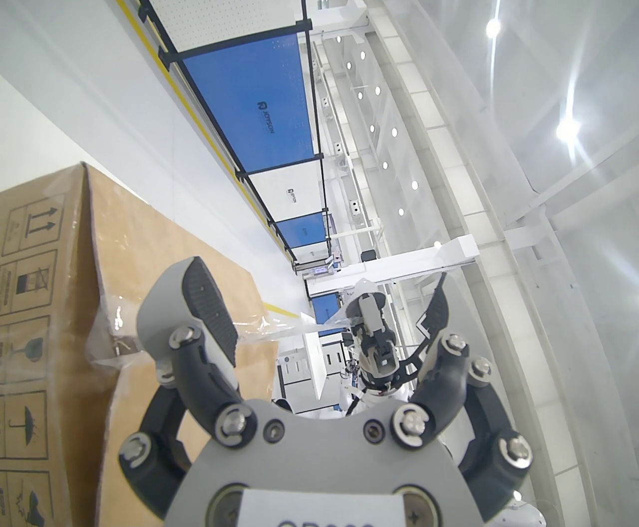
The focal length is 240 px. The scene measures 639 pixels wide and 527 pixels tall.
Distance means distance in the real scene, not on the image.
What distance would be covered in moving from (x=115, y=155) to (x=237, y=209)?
1.818 metres

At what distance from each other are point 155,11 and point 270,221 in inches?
123.40

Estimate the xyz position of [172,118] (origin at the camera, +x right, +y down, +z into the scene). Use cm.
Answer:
(-116.0, -110.4, 174.1)

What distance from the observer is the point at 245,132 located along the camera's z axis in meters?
2.533

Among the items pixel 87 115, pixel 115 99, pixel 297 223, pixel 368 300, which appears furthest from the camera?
pixel 297 223

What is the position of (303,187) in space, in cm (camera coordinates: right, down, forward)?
(-32.5, -116.6, 363.2)

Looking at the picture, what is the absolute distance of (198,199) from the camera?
192.7 centimetres

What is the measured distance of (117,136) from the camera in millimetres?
1138

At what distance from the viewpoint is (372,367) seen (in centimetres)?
32.9

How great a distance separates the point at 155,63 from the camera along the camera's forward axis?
5.197 feet

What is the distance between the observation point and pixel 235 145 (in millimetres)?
2664

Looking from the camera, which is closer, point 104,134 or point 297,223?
point 104,134

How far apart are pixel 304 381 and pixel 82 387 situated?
10.696 ft

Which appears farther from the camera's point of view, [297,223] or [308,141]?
[297,223]

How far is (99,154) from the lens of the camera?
3.326 feet

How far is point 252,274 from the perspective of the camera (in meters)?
3.034

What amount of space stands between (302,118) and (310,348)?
7.583 ft
